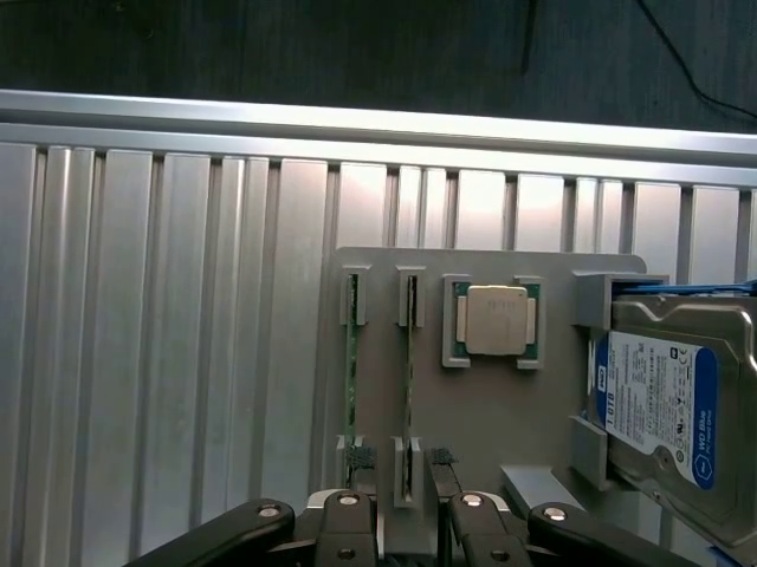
Should a person facing the camera turn left to look at the square silver processor chip at pixel (495, 320)?
yes
When the square silver processor chip at pixel (495, 320) is pulled away from the blue-labelled hard drive, which side of the square silver processor chip at pixel (495, 320) goes last, right or left?
right
If the camera swivels sideways, in which direction, right or left, is the blue-labelled hard drive lost before it is ever centred?
left
